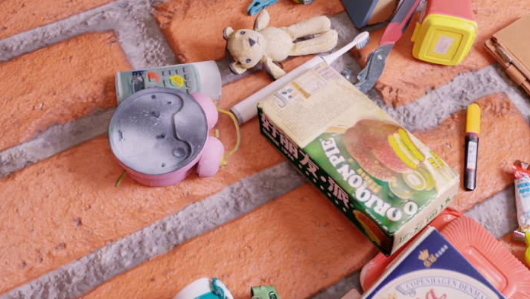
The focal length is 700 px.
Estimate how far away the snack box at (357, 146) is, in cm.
84.1
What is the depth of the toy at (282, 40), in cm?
93.9
